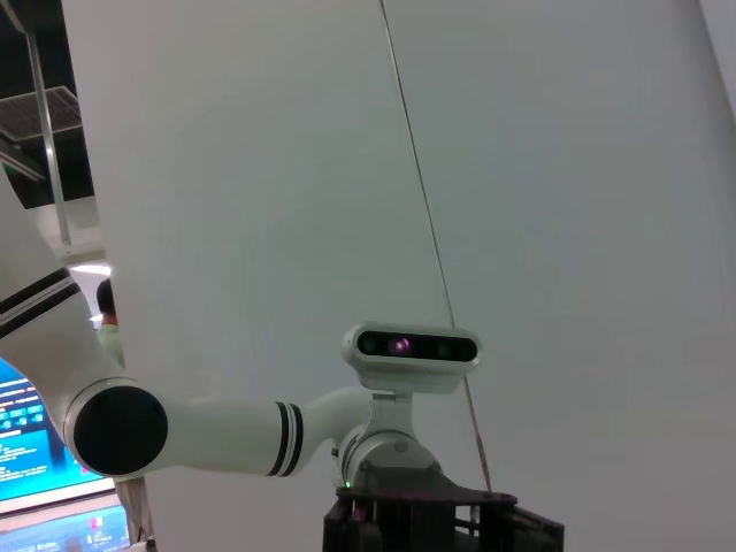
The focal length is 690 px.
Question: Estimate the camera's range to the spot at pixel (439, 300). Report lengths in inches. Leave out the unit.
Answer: 30.7

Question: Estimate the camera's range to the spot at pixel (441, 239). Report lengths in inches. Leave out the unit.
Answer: 30.9

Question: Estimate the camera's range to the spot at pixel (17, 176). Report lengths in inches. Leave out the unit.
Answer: 121.6

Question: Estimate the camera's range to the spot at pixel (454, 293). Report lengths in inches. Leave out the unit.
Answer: 30.6

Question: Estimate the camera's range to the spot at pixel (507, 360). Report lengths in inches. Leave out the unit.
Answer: 30.1

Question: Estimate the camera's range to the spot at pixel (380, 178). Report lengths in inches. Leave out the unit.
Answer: 31.5

